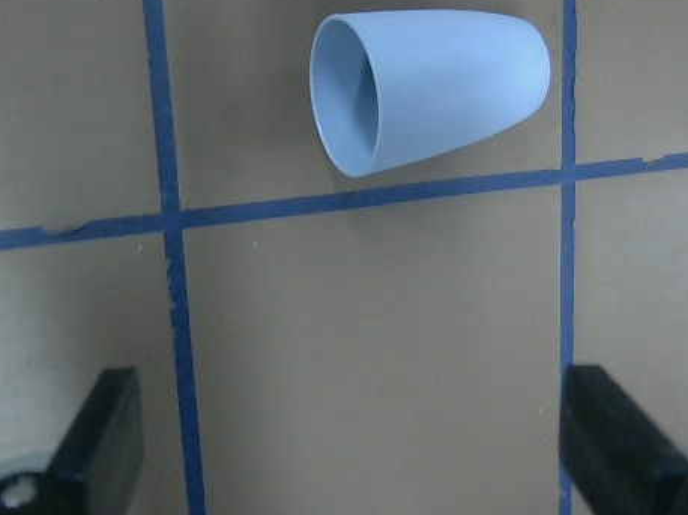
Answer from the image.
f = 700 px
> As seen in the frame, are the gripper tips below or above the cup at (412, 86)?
below
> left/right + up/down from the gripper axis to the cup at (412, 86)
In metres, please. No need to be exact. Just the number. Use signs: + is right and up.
(+0.04, +0.06)
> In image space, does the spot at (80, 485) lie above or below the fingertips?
below
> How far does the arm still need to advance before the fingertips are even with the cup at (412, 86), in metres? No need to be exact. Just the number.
0.17
